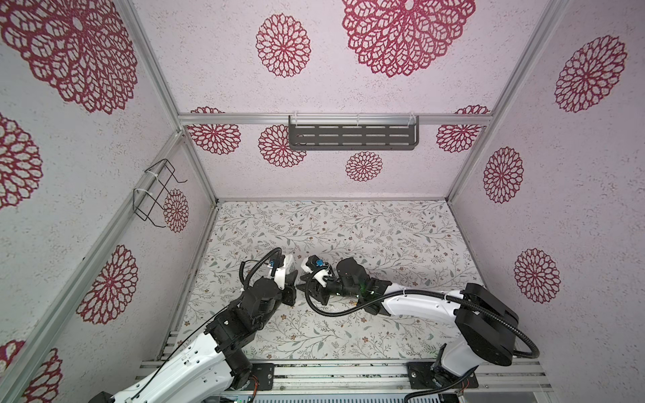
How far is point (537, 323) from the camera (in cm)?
78.9
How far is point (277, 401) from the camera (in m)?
0.72
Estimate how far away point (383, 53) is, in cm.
79.7
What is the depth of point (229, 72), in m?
0.84
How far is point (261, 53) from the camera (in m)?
0.80
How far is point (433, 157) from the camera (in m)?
1.11
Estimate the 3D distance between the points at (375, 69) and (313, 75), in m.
0.21
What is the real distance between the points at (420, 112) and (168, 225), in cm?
103.1
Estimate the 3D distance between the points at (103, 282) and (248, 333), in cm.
42.9
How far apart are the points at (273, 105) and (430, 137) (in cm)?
64.9
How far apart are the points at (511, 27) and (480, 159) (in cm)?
45.5
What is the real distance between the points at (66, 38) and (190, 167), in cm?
56.1
